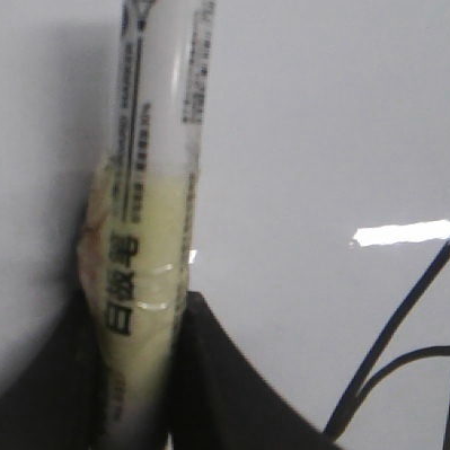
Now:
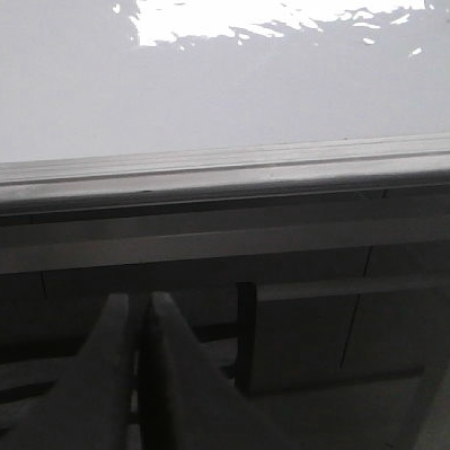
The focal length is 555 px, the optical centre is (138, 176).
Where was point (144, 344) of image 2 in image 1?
on the gripper
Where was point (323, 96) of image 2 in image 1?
out of view
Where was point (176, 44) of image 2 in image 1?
out of view
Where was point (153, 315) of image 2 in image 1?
on the gripper
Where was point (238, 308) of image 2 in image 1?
out of view
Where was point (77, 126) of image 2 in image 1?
out of view
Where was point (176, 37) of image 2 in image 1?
out of view
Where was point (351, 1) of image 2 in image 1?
out of view
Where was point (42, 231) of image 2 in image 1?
out of view
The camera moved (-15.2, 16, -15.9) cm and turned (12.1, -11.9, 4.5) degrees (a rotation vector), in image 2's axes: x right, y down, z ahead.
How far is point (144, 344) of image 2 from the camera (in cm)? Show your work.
Same point in image 1: it moves with the camera, so can't triangulate
Depth by eye ≈ 9.7 cm
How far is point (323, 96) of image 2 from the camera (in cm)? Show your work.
Same point in image 1: out of view, so can't triangulate
Depth by eye ≈ 25.1 cm
